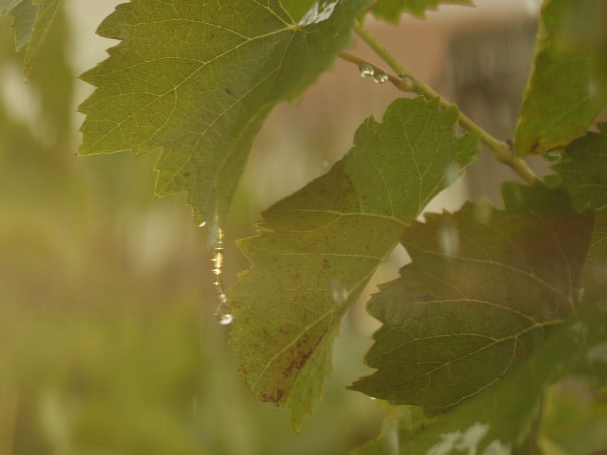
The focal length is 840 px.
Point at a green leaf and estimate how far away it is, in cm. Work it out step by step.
Position in the image: (337, 247)
Edges: (245, 379), (438, 100)
Span in the image = √((438 − 245)² + (379 − 100)²) = 339 px
Physical span ≈ 9.7 cm
Depth = focal length × physical span / span in the image = 840 × 9.7 / 339 = 24.0 cm
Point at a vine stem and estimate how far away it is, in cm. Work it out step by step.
Position in the image: (431, 94)
Edges: (354, 31), (536, 177)
Span in the image = √((536 − 354)² + (177 − 31)²) = 233 px
Physical span ≈ 7.2 cm
Depth = focal length × physical span / span in the image = 840 × 7.2 / 233 = 26.0 cm
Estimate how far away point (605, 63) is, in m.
0.170
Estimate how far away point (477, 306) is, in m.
0.223
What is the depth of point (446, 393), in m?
0.227
